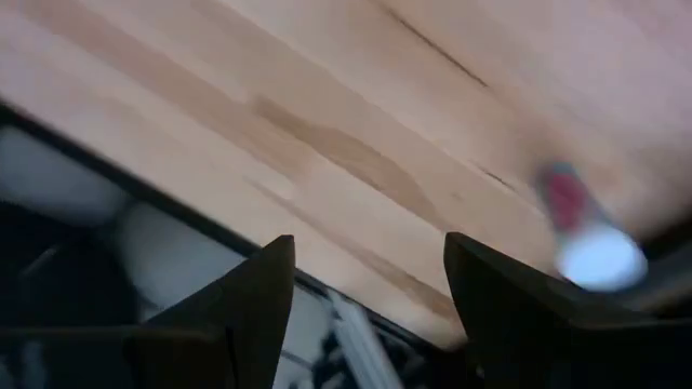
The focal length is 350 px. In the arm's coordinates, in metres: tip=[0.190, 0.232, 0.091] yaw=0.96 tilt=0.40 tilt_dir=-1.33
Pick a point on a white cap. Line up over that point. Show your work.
White cap: pixel (601, 260)
Where the gripper would land: (413, 119)
Offset right in the picture ≈ 0.082 m
Offset up in the picture ≈ -0.023 m
Picture right, in the arm's axes = (cos(yaw), sin(yaw)) = (cos(0.96), sin(0.96)) = (0.574, 0.819)
Picture up, in the arm's axes = (-sin(yaw), cos(yaw)) = (-0.819, 0.574)
Move = offset right × picture right + offset up × picture up = 0.082 × (0.574, 0.819) + (-0.023) × (-0.819, 0.574) = (0.066, 0.054) m
Target = tip + move = (0.190, 0.232) + (0.066, 0.054) = (0.256, 0.286) m
Length of the move = √(0.066² + 0.054²) = 0.085 m
Lined up already (within 0.02 m)? 0.085 ≥ 0.02, so no
